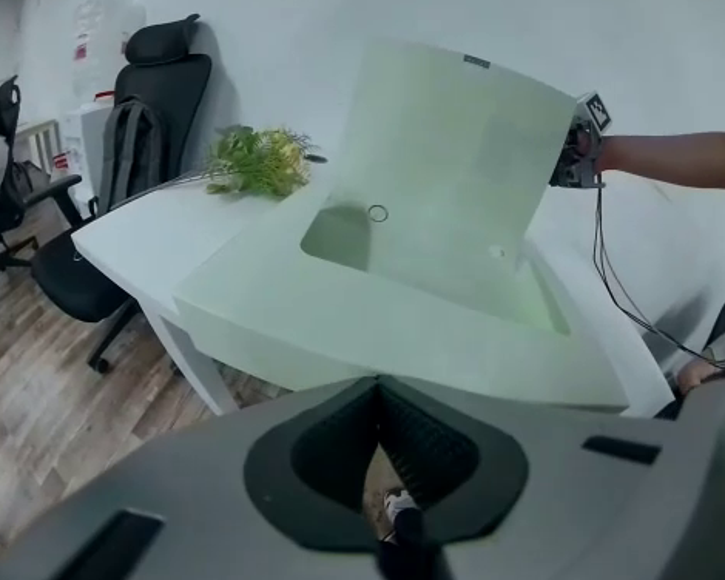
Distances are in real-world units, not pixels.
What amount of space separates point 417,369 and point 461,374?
2.6 cm

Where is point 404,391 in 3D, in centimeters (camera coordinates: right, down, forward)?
(1.9, 4.5, 10.1)

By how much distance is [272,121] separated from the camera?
0.578 m

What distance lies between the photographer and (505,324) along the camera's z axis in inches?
5.62

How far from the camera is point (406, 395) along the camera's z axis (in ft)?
0.315

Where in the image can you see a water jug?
[90,22]

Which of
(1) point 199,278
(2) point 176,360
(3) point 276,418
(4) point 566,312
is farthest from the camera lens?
(2) point 176,360

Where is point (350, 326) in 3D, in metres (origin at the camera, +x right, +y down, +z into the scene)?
(-0.006, 0.019, 0.119)

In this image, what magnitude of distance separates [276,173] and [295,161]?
34 millimetres

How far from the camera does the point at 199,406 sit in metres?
0.715

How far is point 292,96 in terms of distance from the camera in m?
0.519

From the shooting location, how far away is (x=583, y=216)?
518 millimetres

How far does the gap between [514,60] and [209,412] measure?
139.5 centimetres

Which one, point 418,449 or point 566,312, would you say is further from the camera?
point 566,312

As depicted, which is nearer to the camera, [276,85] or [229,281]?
[229,281]

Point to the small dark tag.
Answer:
(475, 60)

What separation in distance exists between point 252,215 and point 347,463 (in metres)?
0.285

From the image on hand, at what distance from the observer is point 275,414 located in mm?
80

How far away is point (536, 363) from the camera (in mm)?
123

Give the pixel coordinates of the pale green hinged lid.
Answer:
(452,167)
